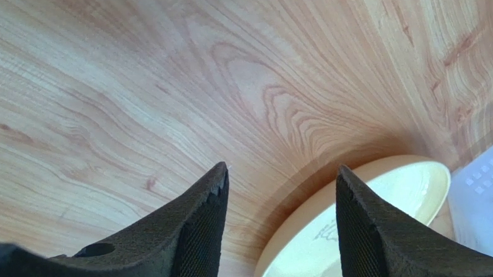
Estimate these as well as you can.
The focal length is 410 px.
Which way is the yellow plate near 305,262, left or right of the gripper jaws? Confirmed: right.
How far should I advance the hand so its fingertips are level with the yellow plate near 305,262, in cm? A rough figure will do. Roughly 6 centimetres ahead of the tips.
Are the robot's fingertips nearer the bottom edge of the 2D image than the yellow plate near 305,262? No.
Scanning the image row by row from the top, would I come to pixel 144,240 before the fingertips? No.
